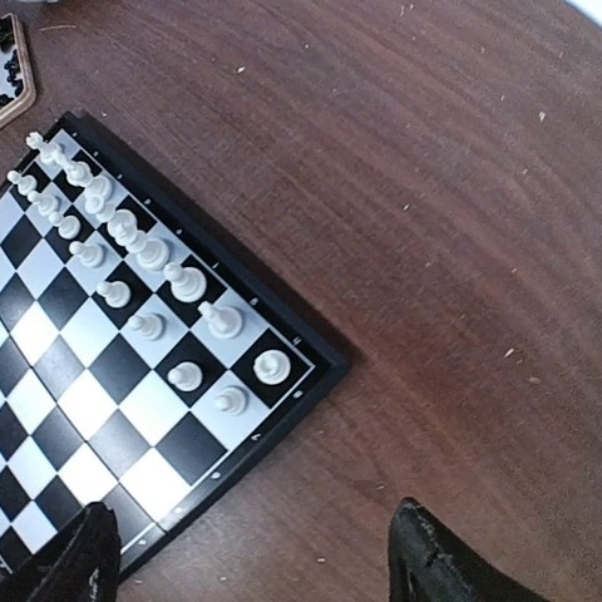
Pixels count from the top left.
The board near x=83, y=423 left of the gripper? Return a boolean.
True
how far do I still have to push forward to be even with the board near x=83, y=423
12.6 centimeters.
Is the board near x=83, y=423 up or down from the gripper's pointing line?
Down.
